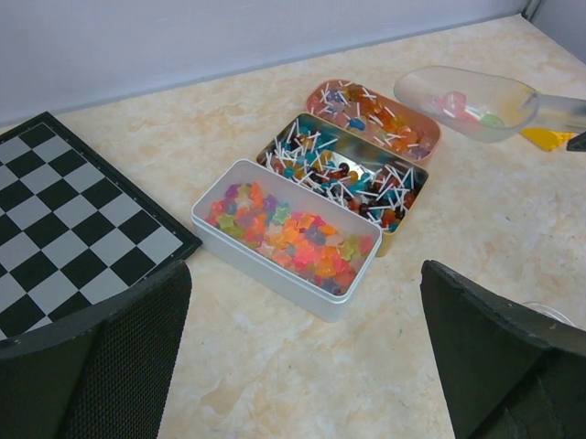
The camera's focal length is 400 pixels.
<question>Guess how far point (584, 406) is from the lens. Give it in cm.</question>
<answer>6.1 cm</answer>
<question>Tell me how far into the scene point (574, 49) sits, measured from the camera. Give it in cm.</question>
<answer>77.0 cm</answer>
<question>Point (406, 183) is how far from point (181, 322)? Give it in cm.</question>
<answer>41.0 cm</answer>
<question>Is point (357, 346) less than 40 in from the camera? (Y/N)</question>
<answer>Y</answer>
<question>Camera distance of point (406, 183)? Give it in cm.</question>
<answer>49.6 cm</answer>
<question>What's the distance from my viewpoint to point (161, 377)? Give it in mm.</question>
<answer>119 mm</answer>
